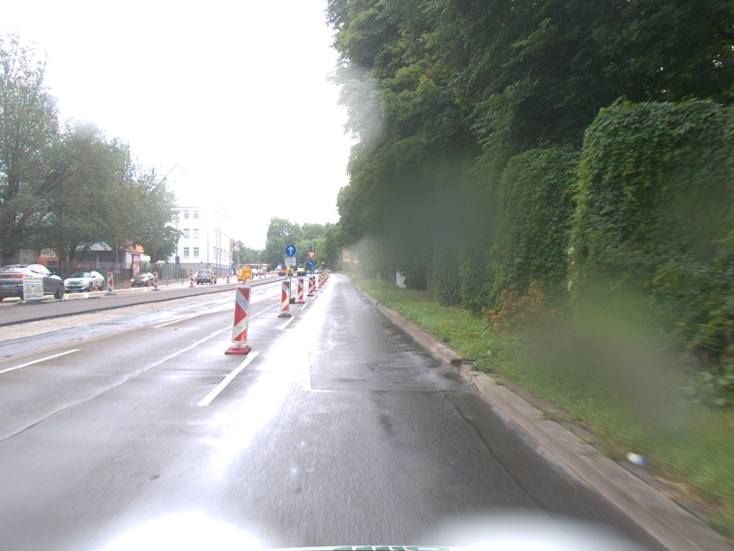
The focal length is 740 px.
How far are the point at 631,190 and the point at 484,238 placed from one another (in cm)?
940

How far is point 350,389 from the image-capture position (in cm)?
1000

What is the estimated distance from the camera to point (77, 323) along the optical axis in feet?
71.7

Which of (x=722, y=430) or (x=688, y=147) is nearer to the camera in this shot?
(x=722, y=430)

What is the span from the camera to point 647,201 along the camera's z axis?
13.4 meters

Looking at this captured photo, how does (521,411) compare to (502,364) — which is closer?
(521,411)

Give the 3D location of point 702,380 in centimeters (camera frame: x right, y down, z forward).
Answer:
(353, 105, 788)

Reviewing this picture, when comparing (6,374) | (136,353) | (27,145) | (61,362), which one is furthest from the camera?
(27,145)

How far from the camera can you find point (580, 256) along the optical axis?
13699 millimetres

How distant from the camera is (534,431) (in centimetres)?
732

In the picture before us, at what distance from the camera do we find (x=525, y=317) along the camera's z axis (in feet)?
52.8

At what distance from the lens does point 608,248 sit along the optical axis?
43.6 ft

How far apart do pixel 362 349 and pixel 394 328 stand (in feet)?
18.2

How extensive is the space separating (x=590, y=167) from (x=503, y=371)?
5016mm

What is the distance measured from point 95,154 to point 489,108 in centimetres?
4701

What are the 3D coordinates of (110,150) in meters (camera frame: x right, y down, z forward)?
(-22.79, -10.57, 65.40)

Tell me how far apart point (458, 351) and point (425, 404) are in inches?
179

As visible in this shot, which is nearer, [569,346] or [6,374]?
[6,374]

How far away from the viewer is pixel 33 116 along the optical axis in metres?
55.7

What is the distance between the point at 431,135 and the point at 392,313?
6.40 m

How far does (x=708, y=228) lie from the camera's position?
11.4 m

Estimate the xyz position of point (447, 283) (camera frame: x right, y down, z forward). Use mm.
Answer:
(3212, 303, 29433)

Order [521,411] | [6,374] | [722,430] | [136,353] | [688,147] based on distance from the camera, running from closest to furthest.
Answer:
[722,430] < [521,411] < [6,374] < [688,147] < [136,353]
